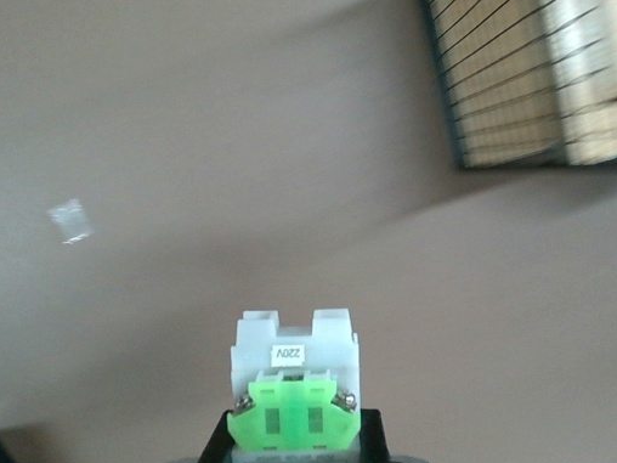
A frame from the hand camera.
### Please tell me the depth of the red button @ [295, 412] as seen from the camera. Use a full sentence.
The distance from the camera to the red button @ [295, 412] is 13.1 centimeters.

### Please report the distance between the lens and pixel [589, 7]. Use a full sentence.
Pixel [589, 7] has a depth from the camera of 22.7 centimeters.

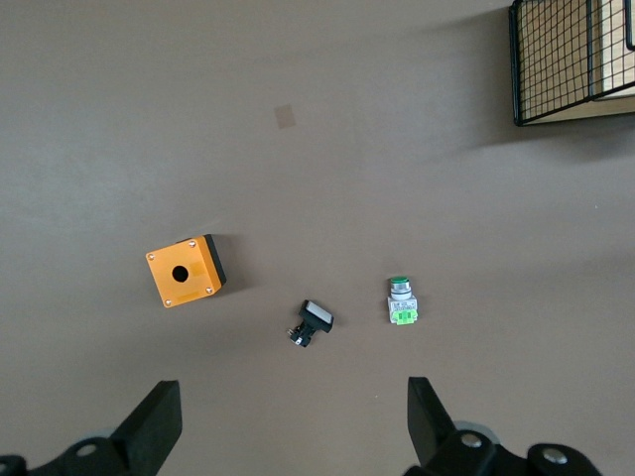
### Please tell me the depth of the green-capped button @ [400, 300] as seen from the camera. Use a full sentence.
The distance from the camera to the green-capped button @ [400, 300] is 53.5 centimeters.

### Please report the distance between the lens and the orange box @ [184, 270]. Use a full sentence.
The orange box @ [184, 270] has a depth from the camera of 50.3 centimeters.

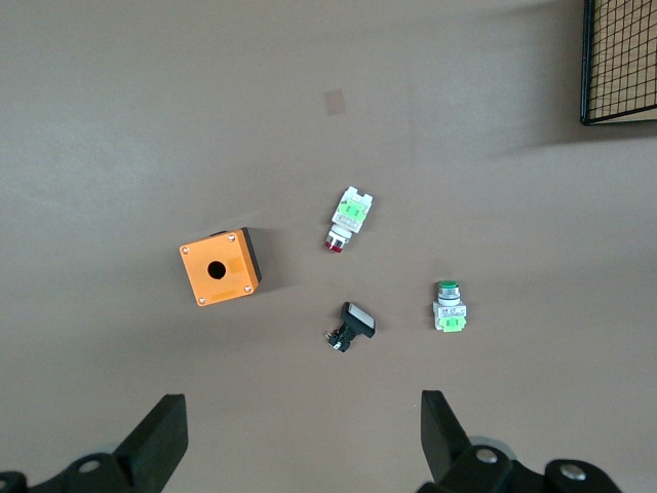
### Please tell me the depth of the red button @ [348, 218] as seen from the camera. Use a full sentence.
The distance from the camera to the red button @ [348, 218] is 50.0 centimeters.

### Please report the distance between the lens and pixel [183, 234]. Use a full sentence.
Pixel [183, 234] has a depth from the camera of 52.8 centimeters.

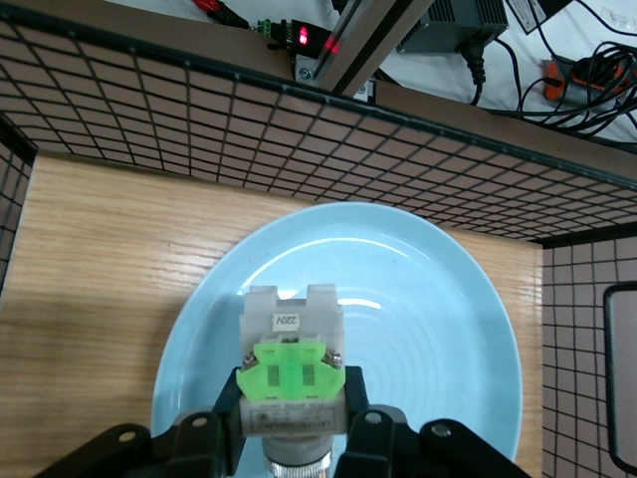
### Please tell me the depth of the plate @ [438, 329] as seen from the camera. Use a full sentence.
The distance from the camera to the plate @ [438, 329] is 24.9 centimeters.

### Please report the distance between the lens and pixel [311, 233]. Use a full sentence.
Pixel [311, 233] has a depth from the camera of 22.9 centimeters.

